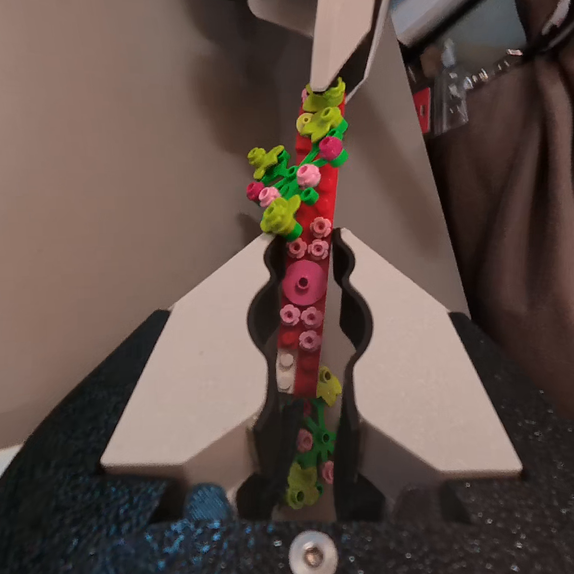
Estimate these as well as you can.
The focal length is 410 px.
Question: How far off is the red lego strip at pixel (x=324, y=188) from whoever took this picture?
Answer: 13.5 centimetres

Question: Which is nearer to us in this shot, pixel (x=47, y=305) or pixel (x=211, y=208)?
Answer: pixel (x=47, y=305)

Question: How much extra depth does pixel (x=217, y=184) have over pixel (x=104, y=230)?
Answer: 3.3 centimetres

Question: Please tell me whether pixel (x=3, y=250) or pixel (x=192, y=47) is farther from the camera.
Answer: pixel (x=192, y=47)

Question: Compute the norm of the vector from pixel (x=217, y=184) to pixel (x=3, y=250).
Answer: 7.8 centimetres

Question: Could you estimate how far pixel (x=330, y=288) is from the camera?
Answer: 19.0 centimetres

